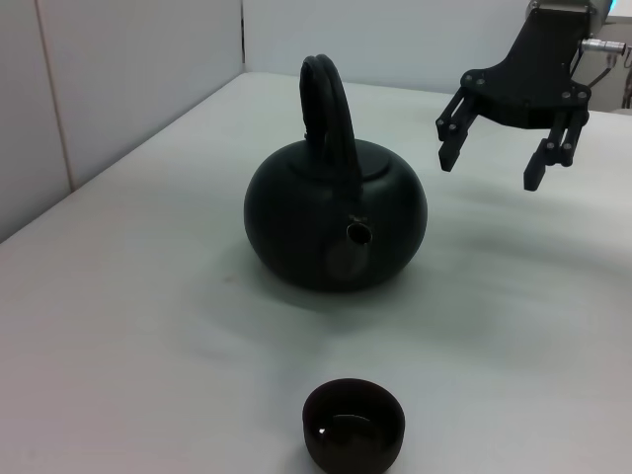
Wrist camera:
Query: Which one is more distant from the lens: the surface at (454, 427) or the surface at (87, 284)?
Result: The surface at (87, 284)
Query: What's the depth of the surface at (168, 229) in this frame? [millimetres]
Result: Around 505 mm
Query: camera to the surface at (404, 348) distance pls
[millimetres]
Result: Around 387 mm
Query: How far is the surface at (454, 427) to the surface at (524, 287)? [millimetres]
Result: Around 153 mm
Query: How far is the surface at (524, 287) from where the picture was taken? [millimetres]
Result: Around 446 mm
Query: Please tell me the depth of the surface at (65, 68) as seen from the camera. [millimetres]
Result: Around 518 mm
